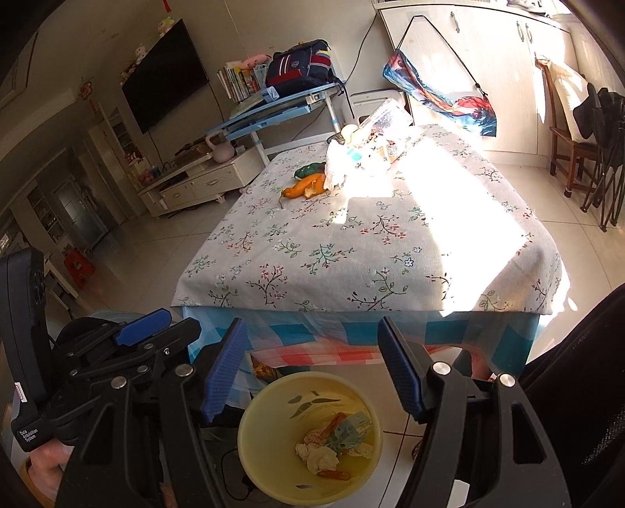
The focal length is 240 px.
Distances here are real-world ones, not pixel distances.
### Determine the distance from the spot at pixel column 490, row 322 to the spot at pixel column 375, row 332.
approx 15.2 cm

### Determine the distance from the spot at pixel column 292, row 360 to the spot at pixel column 158, row 168.
approx 269.7 cm

### Determine the distance from the spot at pixel column 398, row 314 to the spot at pixel column 297, row 423.
approx 35.2 cm

### Say the depth of the spot at pixel column 375, row 332.
Depth: 30.1 cm.

### The spot at pixel column 479, row 324 is how far from the camera?
Roughly 23.4 cm from the viewpoint.

### What's the distance from my viewpoint to the spot at pixel column 158, row 168?
213.3 cm or so.

### From where this photo was taken, how far away is the spot at pixel column 398, row 314?
The camera is 25.9 cm from the spot at pixel column 398, row 314.

